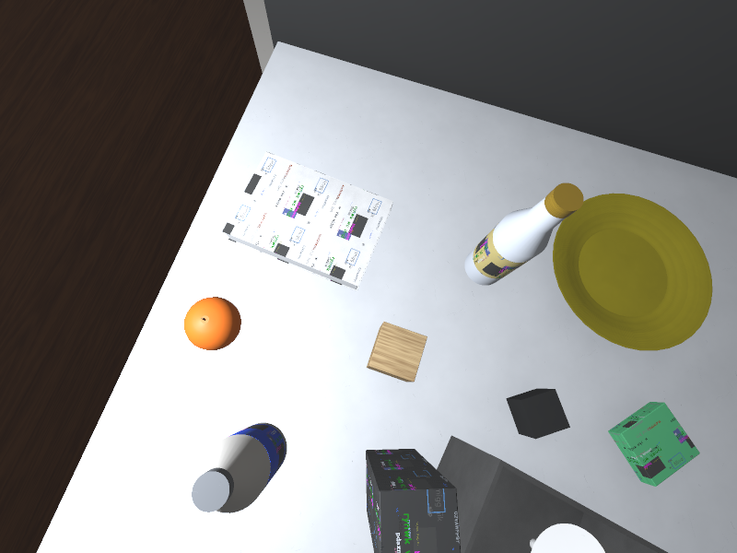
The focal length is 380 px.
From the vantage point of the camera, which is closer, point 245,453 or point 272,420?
point 245,453

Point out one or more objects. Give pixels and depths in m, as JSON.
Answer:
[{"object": "bottle", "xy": [239, 468], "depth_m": 0.343}, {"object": "plate", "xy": [632, 272], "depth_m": 0.598}, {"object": "box", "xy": [410, 504], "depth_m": 0.316}]

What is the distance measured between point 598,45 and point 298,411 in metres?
0.643

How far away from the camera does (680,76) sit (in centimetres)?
52.8

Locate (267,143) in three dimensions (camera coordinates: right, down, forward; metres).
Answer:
(-0.165, -0.217, 0.623)

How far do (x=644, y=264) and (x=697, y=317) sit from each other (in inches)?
4.00

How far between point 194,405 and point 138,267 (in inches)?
9.17

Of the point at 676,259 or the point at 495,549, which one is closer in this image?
the point at 495,549

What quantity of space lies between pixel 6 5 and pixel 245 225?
30.4 centimetres

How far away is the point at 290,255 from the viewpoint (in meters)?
0.541

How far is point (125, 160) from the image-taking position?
1.612 ft

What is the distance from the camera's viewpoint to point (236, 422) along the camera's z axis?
50.8cm

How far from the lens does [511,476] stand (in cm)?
50.9

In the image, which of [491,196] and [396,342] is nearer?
[396,342]

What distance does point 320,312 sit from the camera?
1.819 feet

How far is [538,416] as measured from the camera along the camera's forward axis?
19.20 inches

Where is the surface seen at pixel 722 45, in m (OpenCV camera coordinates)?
(0.442, -0.288, 0.476)

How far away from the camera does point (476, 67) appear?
0.609 m
